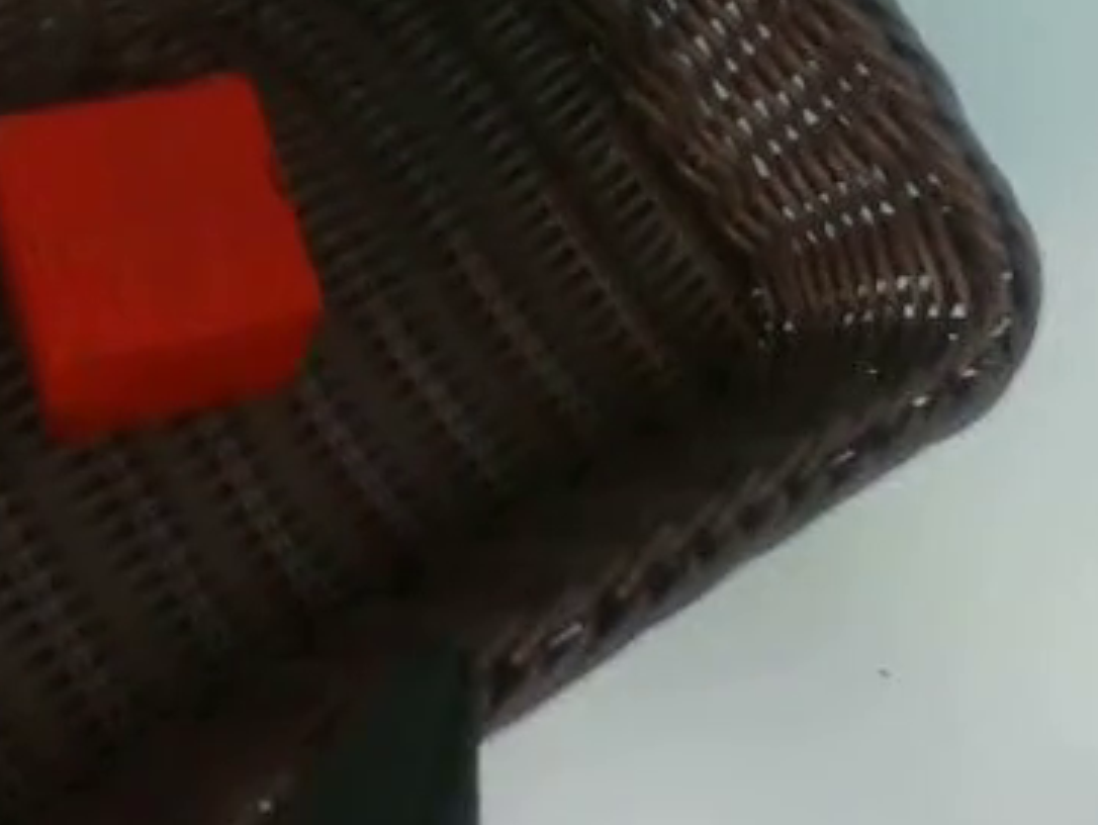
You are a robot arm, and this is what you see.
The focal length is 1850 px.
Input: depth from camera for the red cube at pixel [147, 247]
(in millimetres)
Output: 330 mm
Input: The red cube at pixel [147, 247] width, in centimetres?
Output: 5.1 cm
